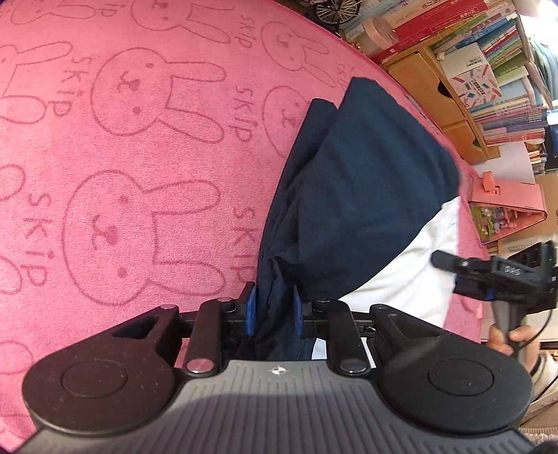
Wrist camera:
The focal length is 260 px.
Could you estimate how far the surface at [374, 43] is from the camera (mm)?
The depth is 293 mm.
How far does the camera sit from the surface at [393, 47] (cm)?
Estimated at 30 cm.
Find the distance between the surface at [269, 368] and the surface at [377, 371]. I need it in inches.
1 in or so.
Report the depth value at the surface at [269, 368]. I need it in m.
Roughly 0.06 m.
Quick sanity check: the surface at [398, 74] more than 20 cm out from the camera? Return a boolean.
True
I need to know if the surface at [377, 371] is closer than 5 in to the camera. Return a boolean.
True
